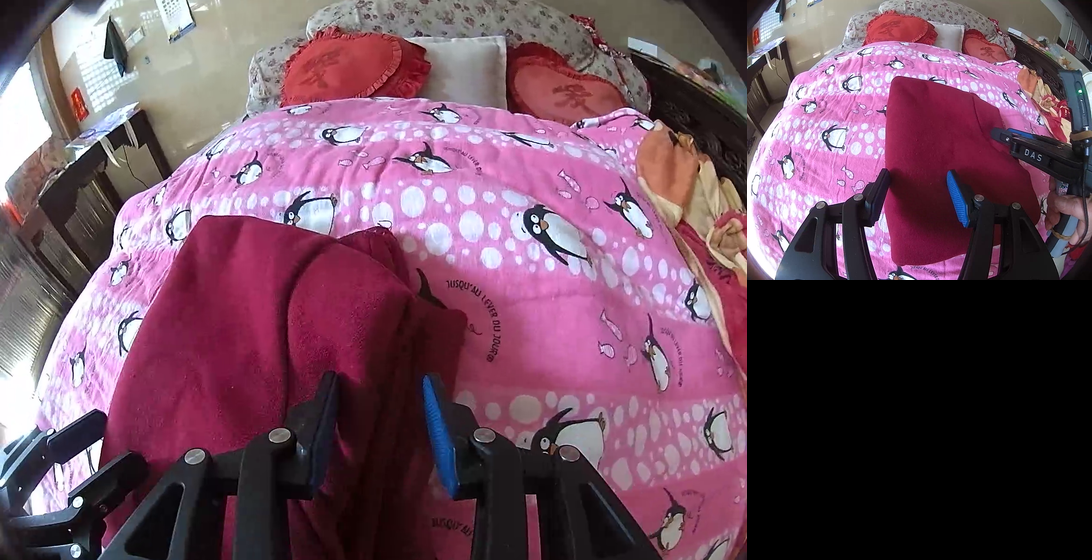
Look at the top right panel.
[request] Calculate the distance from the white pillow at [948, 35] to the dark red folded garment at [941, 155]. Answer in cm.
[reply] ~80.9 cm
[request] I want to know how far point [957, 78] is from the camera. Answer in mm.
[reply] Depth: 274 mm.
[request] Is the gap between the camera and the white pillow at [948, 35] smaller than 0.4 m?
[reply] No
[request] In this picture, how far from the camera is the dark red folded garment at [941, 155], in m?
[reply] Depth: 0.140 m.
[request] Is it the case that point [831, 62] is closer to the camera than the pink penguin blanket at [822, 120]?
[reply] No
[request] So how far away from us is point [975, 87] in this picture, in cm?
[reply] 26.9 cm from the camera.
